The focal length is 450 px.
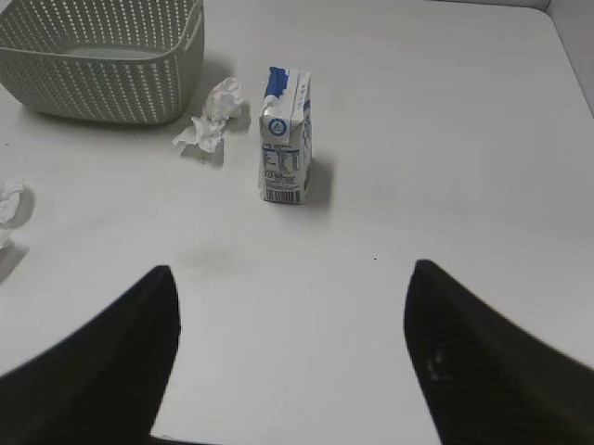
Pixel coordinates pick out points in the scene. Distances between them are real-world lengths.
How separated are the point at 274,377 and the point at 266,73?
1.142 feet

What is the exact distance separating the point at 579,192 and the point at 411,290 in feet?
1.30

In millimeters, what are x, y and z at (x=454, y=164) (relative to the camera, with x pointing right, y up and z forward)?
(153, 41, 450)

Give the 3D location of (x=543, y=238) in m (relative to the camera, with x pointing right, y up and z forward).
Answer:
(0.212, -0.029, 0.398)

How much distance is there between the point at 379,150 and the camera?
1.512ft

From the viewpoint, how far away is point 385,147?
463 mm

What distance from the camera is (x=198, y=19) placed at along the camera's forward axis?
44.1 cm

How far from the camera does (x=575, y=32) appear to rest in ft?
1.83

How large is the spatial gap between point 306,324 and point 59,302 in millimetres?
190

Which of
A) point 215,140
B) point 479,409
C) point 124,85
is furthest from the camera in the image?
point 215,140

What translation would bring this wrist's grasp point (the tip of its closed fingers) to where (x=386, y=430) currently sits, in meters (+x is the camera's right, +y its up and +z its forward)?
(0.059, -0.123, 0.181)

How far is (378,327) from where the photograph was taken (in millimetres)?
345

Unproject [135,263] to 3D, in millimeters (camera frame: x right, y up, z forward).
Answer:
(-134, -48, 375)

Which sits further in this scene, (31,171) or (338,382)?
(31,171)

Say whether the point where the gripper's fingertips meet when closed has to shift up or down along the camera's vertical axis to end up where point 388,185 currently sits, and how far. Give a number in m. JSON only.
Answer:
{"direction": "up", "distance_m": 0.044}

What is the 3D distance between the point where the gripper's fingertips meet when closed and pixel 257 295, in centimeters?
24.5

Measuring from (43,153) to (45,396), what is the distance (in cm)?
44.4

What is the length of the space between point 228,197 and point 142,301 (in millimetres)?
325

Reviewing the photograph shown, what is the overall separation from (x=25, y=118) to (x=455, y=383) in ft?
1.69

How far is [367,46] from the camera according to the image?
569mm

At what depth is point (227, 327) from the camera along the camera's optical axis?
0.34 meters

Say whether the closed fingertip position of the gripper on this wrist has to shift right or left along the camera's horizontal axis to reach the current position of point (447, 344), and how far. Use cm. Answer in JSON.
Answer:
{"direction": "right", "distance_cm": 3.2}

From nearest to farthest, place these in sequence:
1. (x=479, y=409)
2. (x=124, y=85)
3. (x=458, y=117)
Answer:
(x=479, y=409)
(x=124, y=85)
(x=458, y=117)

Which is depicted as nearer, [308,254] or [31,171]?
[308,254]

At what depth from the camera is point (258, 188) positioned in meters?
0.43

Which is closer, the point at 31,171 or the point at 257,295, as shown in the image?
the point at 257,295

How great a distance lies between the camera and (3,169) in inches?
17.09
